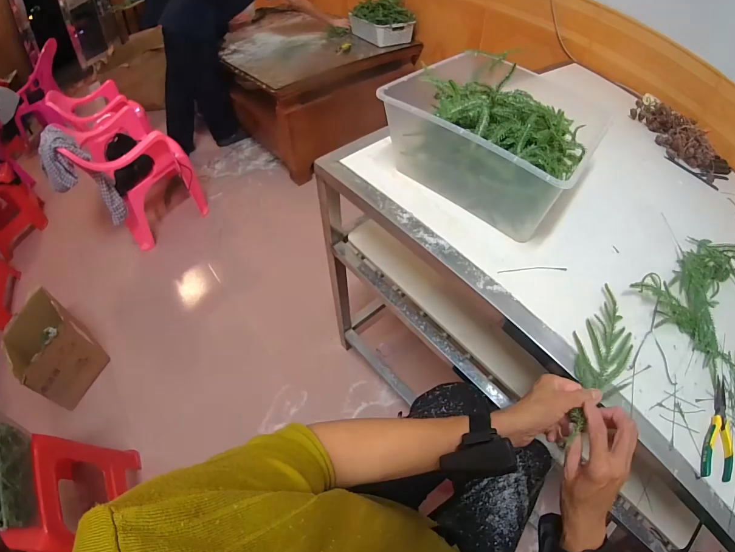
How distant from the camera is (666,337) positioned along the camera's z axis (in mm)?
403

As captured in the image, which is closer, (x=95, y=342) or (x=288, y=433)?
(x=288, y=433)

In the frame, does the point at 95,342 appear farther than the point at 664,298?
Yes

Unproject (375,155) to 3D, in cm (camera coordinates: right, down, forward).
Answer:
(1.3, -20.7, 61.7)

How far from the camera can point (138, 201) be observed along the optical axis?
4.381ft

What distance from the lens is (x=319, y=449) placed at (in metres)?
0.329

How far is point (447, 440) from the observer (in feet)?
1.094

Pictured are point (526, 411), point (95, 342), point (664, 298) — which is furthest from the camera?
point (95, 342)

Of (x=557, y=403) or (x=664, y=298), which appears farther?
(x=664, y=298)

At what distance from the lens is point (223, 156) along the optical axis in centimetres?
188.1

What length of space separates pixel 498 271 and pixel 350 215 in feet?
1.240

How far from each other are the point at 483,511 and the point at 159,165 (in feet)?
5.129

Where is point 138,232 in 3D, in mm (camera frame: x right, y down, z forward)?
(-1022, -197, 1430)

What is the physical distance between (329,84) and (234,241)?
776mm

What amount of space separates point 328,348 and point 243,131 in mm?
1388

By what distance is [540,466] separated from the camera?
1.526ft

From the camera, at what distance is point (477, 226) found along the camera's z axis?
20.36 inches

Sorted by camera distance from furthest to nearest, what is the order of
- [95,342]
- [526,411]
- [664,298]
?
[95,342] > [664,298] > [526,411]

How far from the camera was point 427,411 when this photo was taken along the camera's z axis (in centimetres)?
52.3

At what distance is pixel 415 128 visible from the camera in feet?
1.648

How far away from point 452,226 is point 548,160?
169 millimetres

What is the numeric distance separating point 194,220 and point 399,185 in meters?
1.358

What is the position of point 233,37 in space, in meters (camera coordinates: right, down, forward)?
(-0.793, -1.401, 1.763)
